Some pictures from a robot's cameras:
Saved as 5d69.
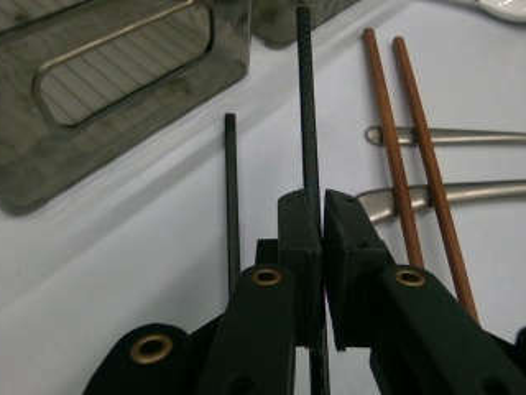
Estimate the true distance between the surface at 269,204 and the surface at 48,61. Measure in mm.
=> 106 millimetres
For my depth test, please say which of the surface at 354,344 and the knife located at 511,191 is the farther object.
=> the knife located at 511,191
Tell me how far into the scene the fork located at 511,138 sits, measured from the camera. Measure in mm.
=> 213 millimetres
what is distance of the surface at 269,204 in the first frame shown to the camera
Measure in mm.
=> 179 millimetres
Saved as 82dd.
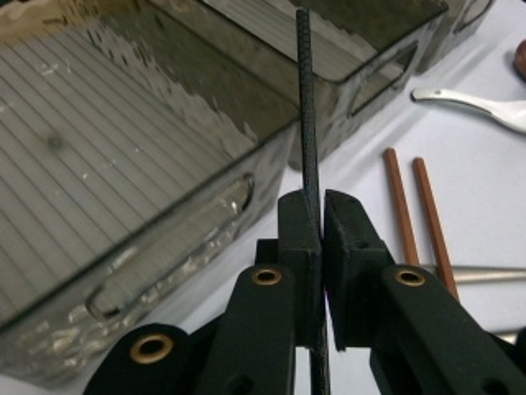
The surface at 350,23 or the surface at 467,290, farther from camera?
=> the surface at 350,23
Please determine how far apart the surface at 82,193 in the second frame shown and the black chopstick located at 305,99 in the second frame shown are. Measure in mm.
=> 155 millimetres
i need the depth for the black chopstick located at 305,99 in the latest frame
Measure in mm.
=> 127 millimetres
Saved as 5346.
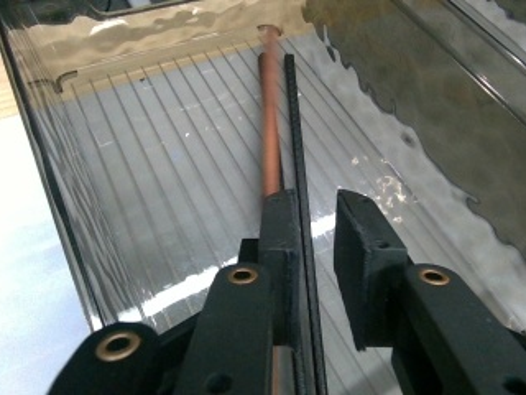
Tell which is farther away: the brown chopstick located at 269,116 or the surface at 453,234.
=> the brown chopstick located at 269,116
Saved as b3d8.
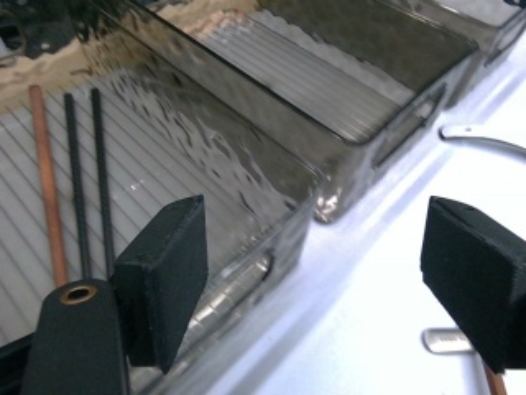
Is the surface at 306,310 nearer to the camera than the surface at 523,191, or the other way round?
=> the surface at 306,310
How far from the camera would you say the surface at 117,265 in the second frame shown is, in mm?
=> 126 millimetres
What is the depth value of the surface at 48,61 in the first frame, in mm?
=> 126 millimetres
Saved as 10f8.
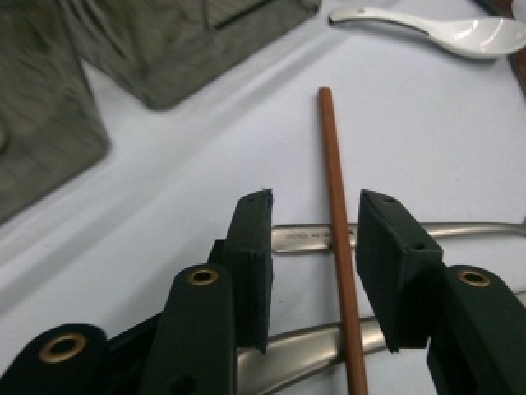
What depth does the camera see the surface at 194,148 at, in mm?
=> 177 millimetres
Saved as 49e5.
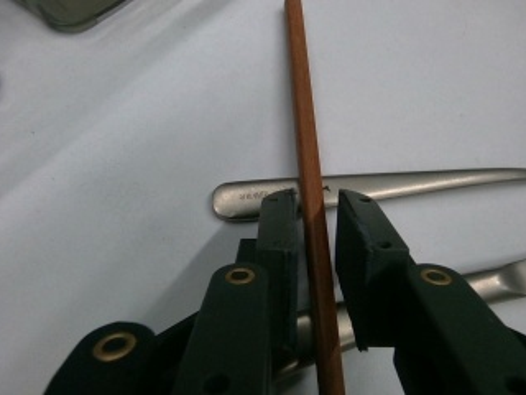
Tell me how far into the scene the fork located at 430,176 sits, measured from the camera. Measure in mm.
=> 127 millimetres
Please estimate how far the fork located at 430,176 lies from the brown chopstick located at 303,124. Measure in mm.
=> 51 millimetres
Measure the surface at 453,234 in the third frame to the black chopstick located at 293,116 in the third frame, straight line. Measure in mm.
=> 110 millimetres
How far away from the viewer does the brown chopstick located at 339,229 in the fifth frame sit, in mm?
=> 150 millimetres
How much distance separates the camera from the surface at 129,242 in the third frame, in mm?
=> 170 millimetres
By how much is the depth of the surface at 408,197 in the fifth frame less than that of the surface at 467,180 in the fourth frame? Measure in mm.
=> 91 millimetres
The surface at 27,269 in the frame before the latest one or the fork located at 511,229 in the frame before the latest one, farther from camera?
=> the fork located at 511,229 in the frame before the latest one
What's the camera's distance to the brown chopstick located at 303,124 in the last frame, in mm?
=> 124 millimetres
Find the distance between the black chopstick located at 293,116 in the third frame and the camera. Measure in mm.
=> 213 millimetres
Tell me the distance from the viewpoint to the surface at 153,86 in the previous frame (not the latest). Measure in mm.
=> 174 millimetres
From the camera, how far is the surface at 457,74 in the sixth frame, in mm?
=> 155 millimetres
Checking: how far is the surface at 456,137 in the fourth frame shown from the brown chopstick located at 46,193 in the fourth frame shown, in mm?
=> 305 millimetres
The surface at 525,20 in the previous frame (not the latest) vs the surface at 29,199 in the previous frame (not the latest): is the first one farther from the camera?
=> yes
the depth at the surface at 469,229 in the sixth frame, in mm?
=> 123 millimetres
